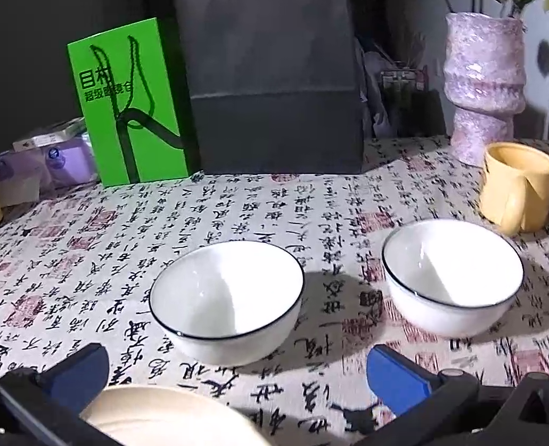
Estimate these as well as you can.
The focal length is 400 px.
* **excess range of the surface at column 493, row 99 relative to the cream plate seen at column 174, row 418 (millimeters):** 294
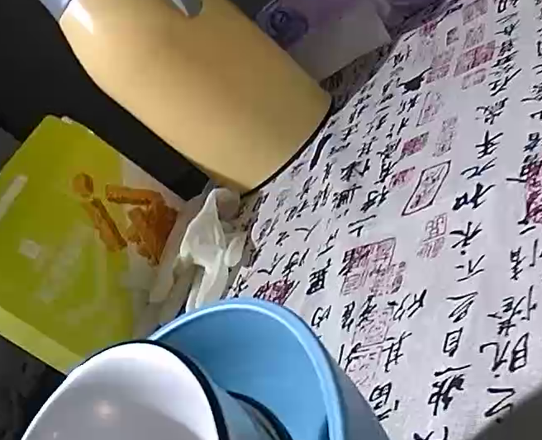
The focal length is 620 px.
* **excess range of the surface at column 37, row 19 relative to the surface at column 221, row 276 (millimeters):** 2488
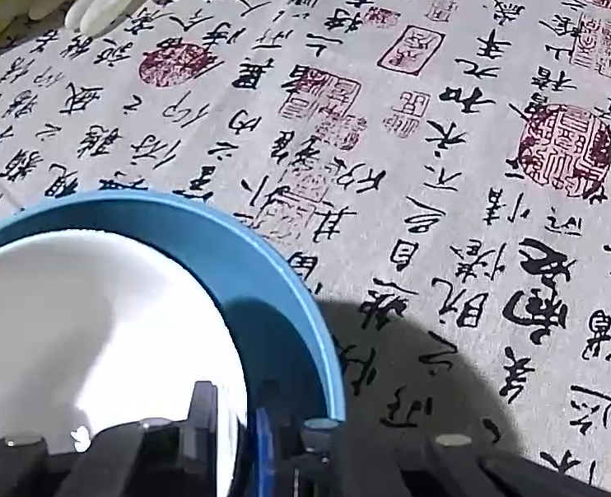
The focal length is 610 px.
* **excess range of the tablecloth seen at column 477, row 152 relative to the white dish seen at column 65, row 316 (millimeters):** 107
